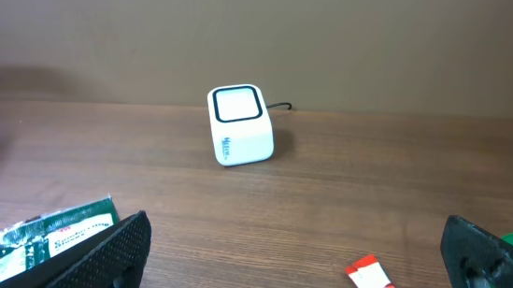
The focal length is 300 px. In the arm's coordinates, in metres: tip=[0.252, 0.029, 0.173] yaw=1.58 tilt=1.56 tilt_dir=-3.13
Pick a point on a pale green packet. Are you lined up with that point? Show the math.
Pale green packet: at (40, 237)
Where the gripper would land if lowered straight down: below the picture
Gap right in the picture ≈ -0.278 m
Gap up in the picture ≈ 0.164 m
Picture right, in the arm's axes = (cos(yaw), sin(yaw)) = (cos(1.58), sin(1.58)) = (-0.009, 1.000)
Picture up, in the arm's axes = (-sin(yaw), cos(yaw)) = (-1.000, -0.009)
Move = gap right × picture right + gap up × picture up = -0.278 × (-0.009, 1.000) + 0.164 × (-1.000, -0.009) = (-0.161, -0.279) m
Goal = tip + move = (0.252, 0.029) + (-0.161, -0.279) = (0.091, -0.250) m
Distance to move = √((-0.161)² + (-0.279)²) = 0.322 m
Lined up (within 0.02 m)? 0.322 ≥ 0.02, so no
